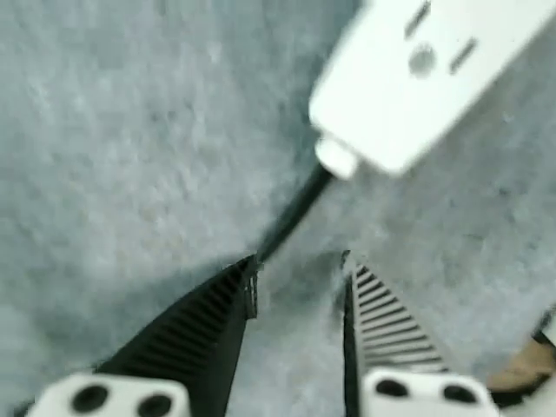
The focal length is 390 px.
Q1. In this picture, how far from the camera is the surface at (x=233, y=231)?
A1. Estimated at 0.122 m.

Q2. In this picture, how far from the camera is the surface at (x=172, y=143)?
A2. Estimated at 0.108 m.

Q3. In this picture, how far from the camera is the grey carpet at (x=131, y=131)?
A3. Estimated at 0.105 m.

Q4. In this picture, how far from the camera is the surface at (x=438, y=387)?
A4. Estimated at 0.073 m.

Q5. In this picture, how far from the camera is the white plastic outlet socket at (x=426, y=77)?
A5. Estimated at 0.081 m.

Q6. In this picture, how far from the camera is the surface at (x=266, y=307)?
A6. Estimated at 0.136 m.

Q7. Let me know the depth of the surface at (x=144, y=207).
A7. Maybe 0.116 m.

